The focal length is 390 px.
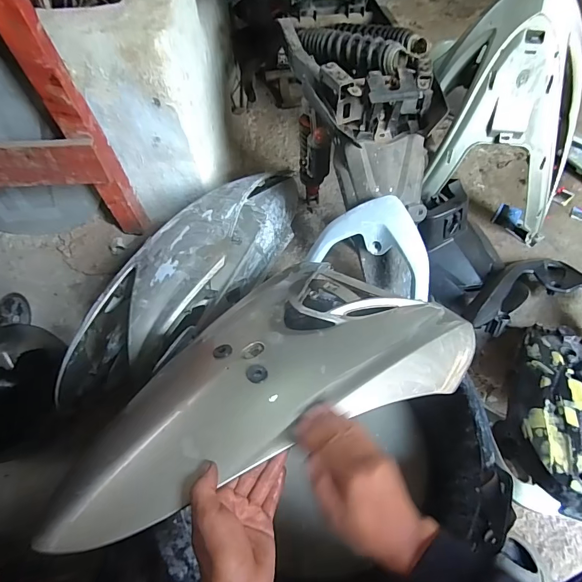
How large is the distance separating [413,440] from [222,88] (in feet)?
3.402

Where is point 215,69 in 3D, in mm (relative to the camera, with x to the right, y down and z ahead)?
(-185, -566, 1048)

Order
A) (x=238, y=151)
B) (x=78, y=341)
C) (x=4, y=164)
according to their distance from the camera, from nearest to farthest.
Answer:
(x=78, y=341)
(x=4, y=164)
(x=238, y=151)

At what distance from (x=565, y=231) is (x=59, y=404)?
47.61 inches

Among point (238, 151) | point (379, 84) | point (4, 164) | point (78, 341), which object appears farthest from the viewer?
point (238, 151)

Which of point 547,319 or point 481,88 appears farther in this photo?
point 547,319

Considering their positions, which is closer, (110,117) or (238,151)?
(110,117)

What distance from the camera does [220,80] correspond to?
1103mm

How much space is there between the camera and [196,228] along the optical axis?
787 mm

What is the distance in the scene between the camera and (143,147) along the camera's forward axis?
34.42 inches

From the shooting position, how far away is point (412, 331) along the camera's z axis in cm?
53.4

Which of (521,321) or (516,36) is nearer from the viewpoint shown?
(516,36)

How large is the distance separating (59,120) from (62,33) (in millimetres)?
139

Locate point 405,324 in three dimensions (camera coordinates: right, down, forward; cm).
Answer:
(16.7, 5.0, 54.2)

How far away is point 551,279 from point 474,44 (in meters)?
0.530

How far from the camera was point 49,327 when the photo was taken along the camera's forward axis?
91.3 centimetres

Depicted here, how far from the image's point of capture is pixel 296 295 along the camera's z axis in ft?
1.874

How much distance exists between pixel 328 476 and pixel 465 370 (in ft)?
1.004

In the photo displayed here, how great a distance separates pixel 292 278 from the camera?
26.79 inches

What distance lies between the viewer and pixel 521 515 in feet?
2.129

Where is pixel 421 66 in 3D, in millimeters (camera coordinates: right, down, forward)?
(227, -380, 665)

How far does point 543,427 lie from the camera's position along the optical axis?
552 millimetres

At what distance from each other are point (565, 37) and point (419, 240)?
0.450 meters
